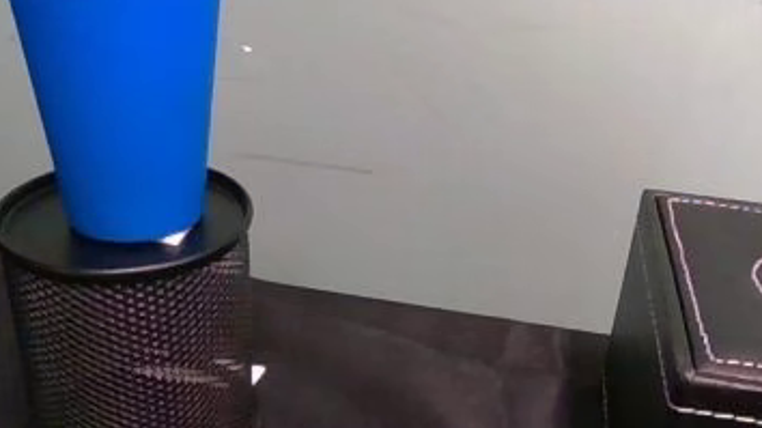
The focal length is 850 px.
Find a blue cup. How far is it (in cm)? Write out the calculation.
Location: (117, 22)
Edges: (35, 94), (212, 94)
Size in the image = 212 − 35 = 177 px
Real size ≈ 5.0 cm
Distance = focal length × real size ÷ size in the image = 850 × 5.0 ÷ 177 = 24.0 cm
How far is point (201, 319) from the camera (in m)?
0.27
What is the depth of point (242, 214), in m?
0.28
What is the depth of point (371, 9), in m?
0.63
